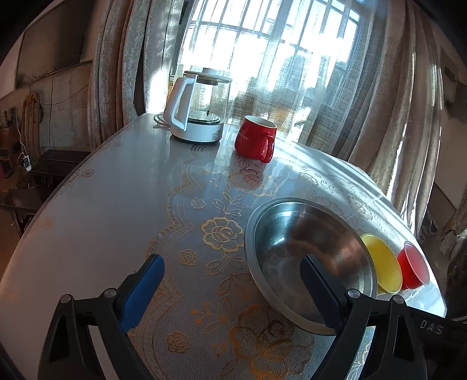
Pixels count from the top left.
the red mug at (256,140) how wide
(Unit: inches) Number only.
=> 3.4
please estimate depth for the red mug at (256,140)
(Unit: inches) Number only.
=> 14.4
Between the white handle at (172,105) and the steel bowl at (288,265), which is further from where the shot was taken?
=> white handle
